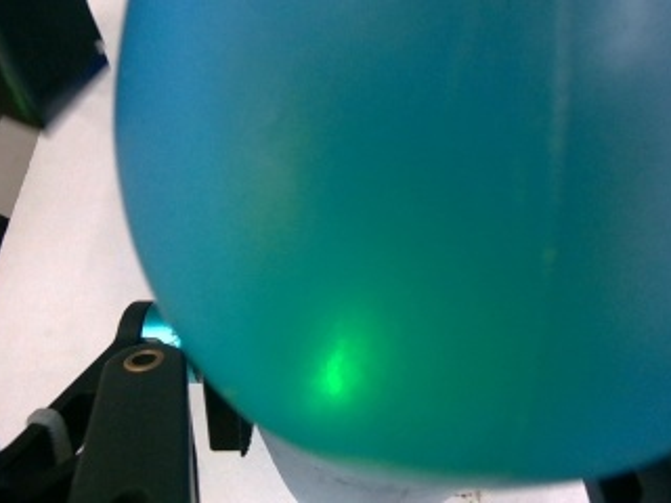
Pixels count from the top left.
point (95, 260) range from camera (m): 0.255
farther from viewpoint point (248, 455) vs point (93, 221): point (93, 221)
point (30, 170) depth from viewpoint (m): 0.289
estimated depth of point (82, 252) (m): 0.257
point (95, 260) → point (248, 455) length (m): 0.140
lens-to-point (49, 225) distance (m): 0.267
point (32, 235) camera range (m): 0.263
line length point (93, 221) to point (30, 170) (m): 0.067
